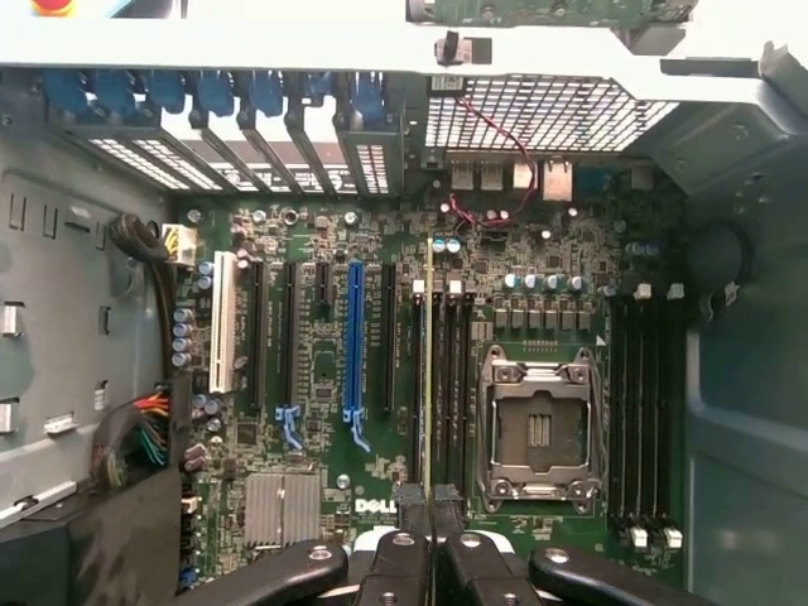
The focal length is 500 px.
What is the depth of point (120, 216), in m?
0.257
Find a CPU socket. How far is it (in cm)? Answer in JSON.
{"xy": [540, 427], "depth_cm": 30.9}
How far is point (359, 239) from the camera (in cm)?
31.7
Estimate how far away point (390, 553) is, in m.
0.103
